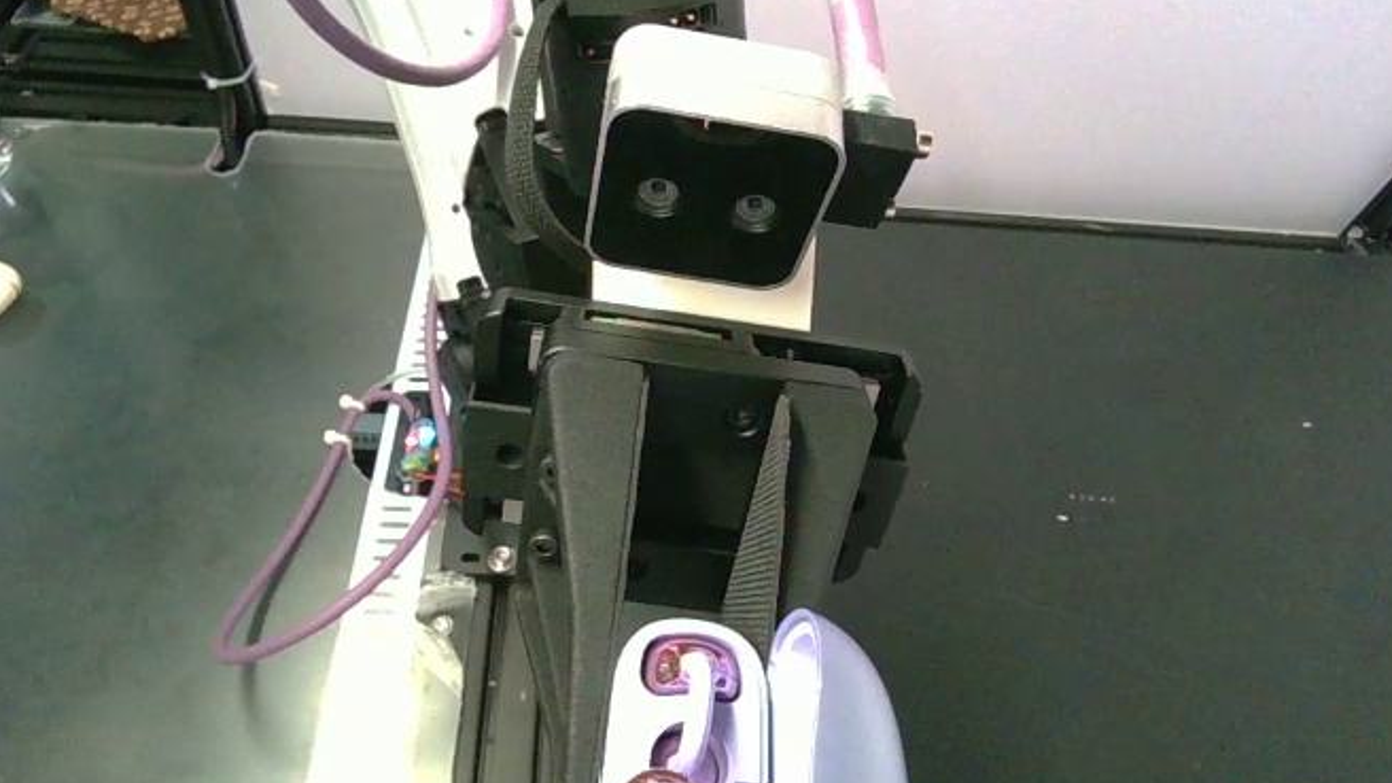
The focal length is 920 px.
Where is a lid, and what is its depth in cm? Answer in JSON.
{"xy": [834, 737], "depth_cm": 14.1}
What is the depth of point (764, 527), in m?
0.179
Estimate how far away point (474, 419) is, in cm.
21.0
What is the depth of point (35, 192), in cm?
68.8
